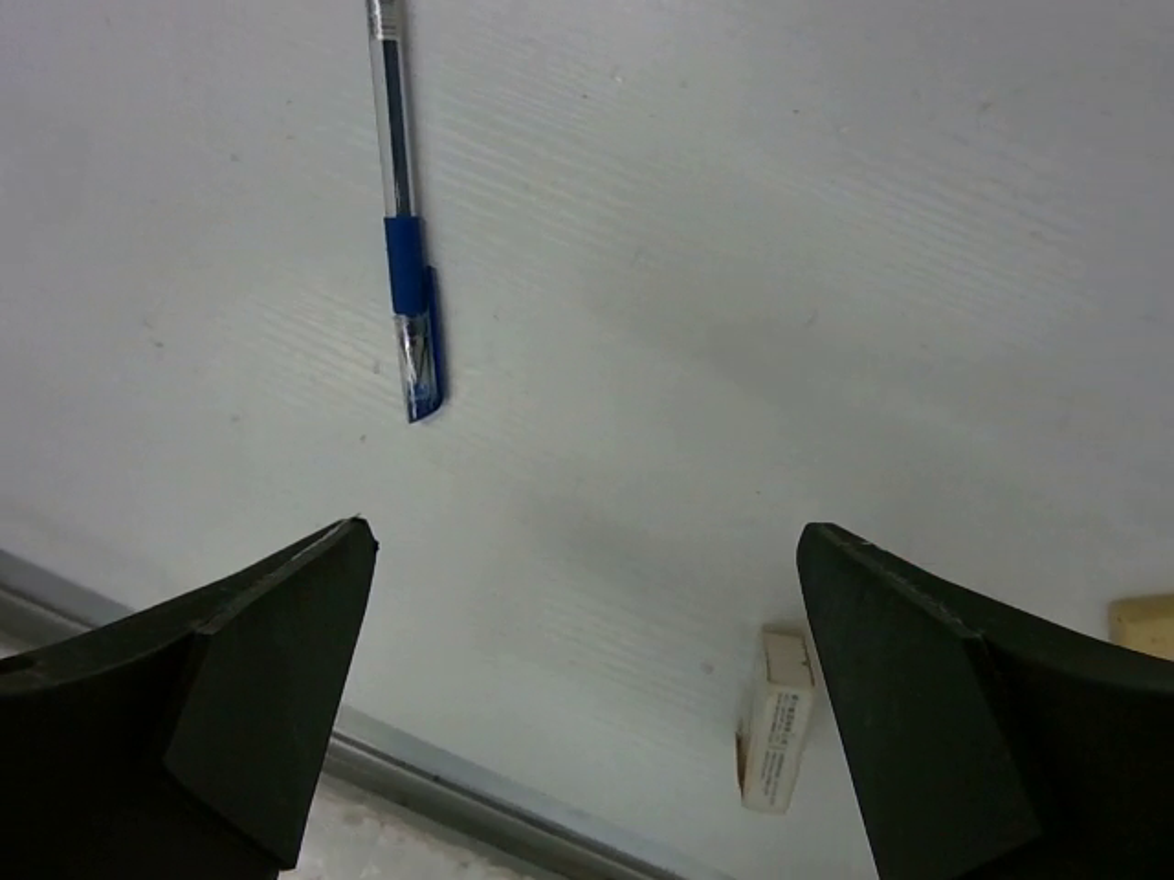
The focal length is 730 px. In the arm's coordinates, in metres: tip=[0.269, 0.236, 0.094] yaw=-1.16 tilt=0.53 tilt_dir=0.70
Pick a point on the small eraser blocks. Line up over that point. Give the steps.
Small eraser blocks: pixel (778, 719)
Spot straight below the gripper: (629, 408)
Gap right in the picture: about 0.052 m
Gap up in the picture: about -0.094 m
Picture right, in the arm's axes = (cos(yaw), sin(yaw)) = (cos(-1.16), sin(-1.16)) = (0.399, -0.917)
Picture up, in the arm's axes = (-sin(yaw), cos(yaw)) = (0.917, 0.399)
Move = gap right * picture right + gap up * picture up = 0.052 * (0.399, -0.917) + (-0.094) * (0.917, 0.399) = (-0.065, -0.085) m
New position = tip + move = (0.269, 0.236) + (-0.065, -0.085) = (0.204, 0.151) m
Length of the move = sqrt((-0.065)^2 + (-0.085)^2) = 0.107 m
Lined up already (within 0.02 m)? 0.107 >= 0.02, so no
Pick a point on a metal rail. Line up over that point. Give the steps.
Metal rail: pixel (459, 780)
Spot straight below the gripper: (629, 408)
Gap right in the picture: about -0.073 m
Gap up in the picture: about -0.175 m
Picture right, in the arm's axes = (cos(yaw), sin(yaw)) = (cos(-1.16), sin(-1.16)) = (0.399, -0.917)
Picture up, in the arm's axes = (-sin(yaw), cos(yaw)) = (0.917, 0.399)
Move = gap right * picture right + gap up * picture up = -0.073 * (0.399, -0.917) + (-0.175) * (0.917, 0.399) = (-0.190, -0.003) m
New position = tip + move = (0.269, 0.236) + (-0.190, -0.003) = (0.079, 0.233) m
Length of the move = sqrt((-0.190)^2 + (-0.003)^2) = 0.190 m
Lined up already (within 0.02 m)? 0.190 >= 0.02, so no
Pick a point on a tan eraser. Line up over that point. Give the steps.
Tan eraser: pixel (1149, 624)
Spot straight below the gripper: (629, 408)
Gap right in the picture: about 0.160 m
Gap up in the picture: about -0.060 m
Picture right, in the arm's axes = (cos(yaw), sin(yaw)) = (cos(-1.16), sin(-1.16)) = (0.399, -0.917)
Picture up, in the arm's axes = (-sin(yaw), cos(yaw)) = (0.917, 0.399)
Move = gap right * picture right + gap up * picture up = 0.160 * (0.399, -0.917) + (-0.060) * (0.917, 0.399) = (0.009, -0.171) m
New position = tip + move = (0.269, 0.236) + (0.009, -0.171) = (0.278, 0.065) m
Length of the move = sqrt(0.009^2 + (-0.171)^2) = 0.171 m
Lined up already (within 0.02 m)? 0.171 >= 0.02, so no
